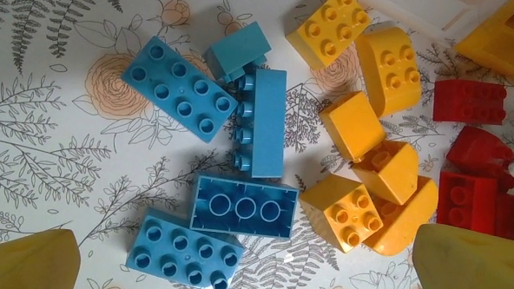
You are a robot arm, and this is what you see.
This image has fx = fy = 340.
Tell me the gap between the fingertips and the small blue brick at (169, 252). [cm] 11.9
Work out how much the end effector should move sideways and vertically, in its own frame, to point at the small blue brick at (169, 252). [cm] 4.2 left, 8.4 down
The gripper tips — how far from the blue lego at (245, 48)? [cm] 12.5
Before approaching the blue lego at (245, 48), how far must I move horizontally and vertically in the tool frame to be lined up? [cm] 0.1 right, 2.3 up
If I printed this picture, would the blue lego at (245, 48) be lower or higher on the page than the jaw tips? higher
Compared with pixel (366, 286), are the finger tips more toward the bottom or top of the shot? top
